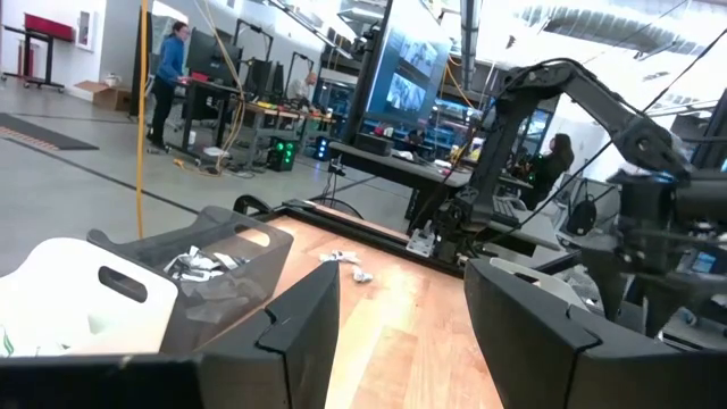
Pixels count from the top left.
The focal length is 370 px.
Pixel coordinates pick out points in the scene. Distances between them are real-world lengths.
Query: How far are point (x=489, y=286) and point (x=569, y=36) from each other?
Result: 512.8 cm.
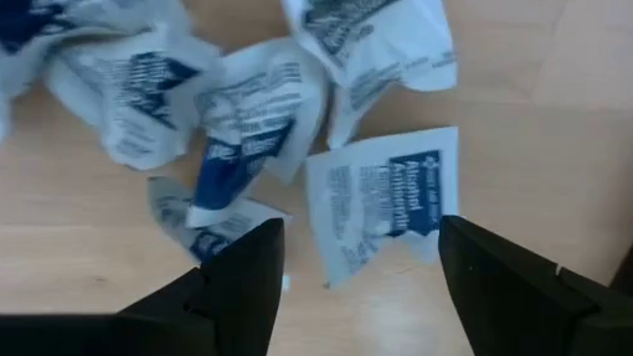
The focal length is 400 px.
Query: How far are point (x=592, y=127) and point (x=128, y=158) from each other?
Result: 13.9 cm.
